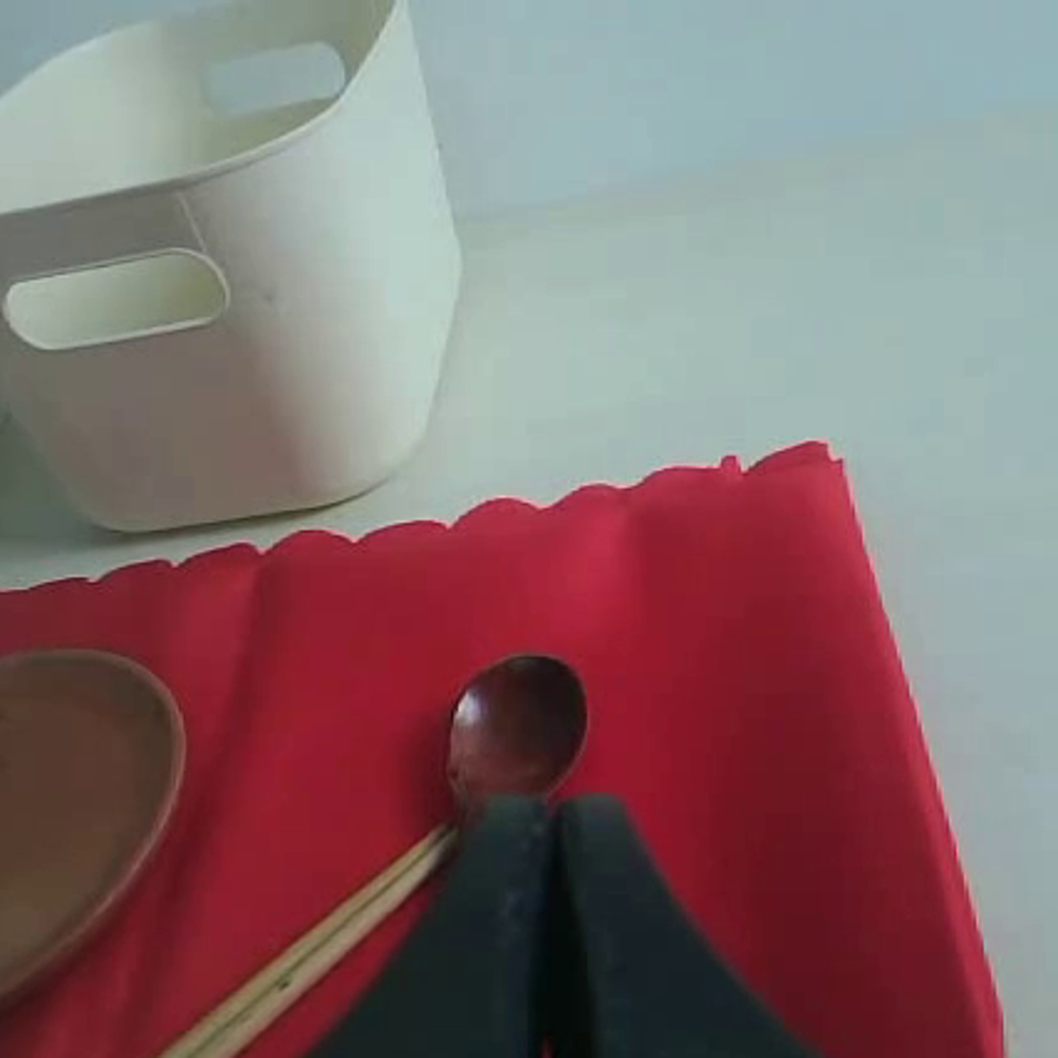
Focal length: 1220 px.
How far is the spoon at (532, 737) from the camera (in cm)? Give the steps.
Actual span ≈ 4.0 cm
Edge pixels: (449, 737), (585, 737)
Apparent span = 585 - 449 = 136 px
Depth = focal length · actual span / apparent span = 1220 · 4.0 / 136 = 35.9 cm
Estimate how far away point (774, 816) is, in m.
0.313
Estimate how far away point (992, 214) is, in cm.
55.4
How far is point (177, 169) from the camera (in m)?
0.621
